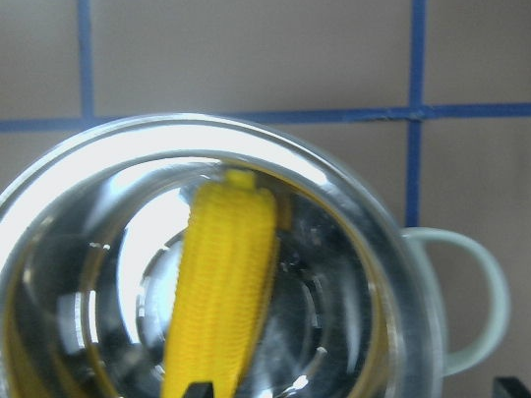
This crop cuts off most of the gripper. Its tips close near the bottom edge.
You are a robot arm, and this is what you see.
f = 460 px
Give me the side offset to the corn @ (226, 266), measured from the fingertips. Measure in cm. Left: 6 centimeters.
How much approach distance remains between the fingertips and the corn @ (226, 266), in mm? Approx. 95 millimeters.
